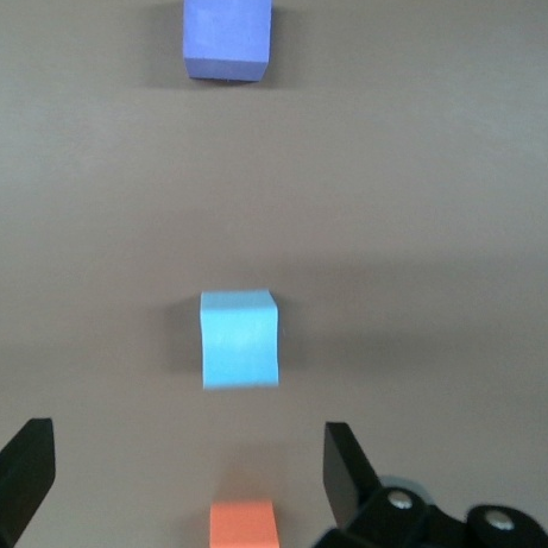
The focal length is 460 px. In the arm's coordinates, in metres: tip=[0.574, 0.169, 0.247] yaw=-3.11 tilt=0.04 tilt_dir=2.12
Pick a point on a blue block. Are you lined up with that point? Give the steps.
Blue block: at (227, 10)
Where the gripper would land: (204, 290)
Offset right in the picture ≈ 0.022 m
Offset up in the picture ≈ 0.210 m
Picture right, in the arm's axes = (cos(yaw), sin(yaw)) = (cos(-3.11), sin(-3.11)) = (-1.000, -0.032)
Picture up, in the arm's axes = (-sin(yaw), cos(yaw)) = (0.032, -1.000)
Move = offset right × picture right + offset up × picture up = 0.022 × (-1.000, -0.032) + 0.210 × (0.032, -1.000) = (-0.015, -0.211) m
Target = tip + move = (0.574, 0.169) + (-0.015, -0.211) = (0.559, -0.042) m
Distance to move = √((-0.015)² + (-0.211)²) = 0.212 m
Lined up (within 0.02 m)? 0.212 ≥ 0.02, so no
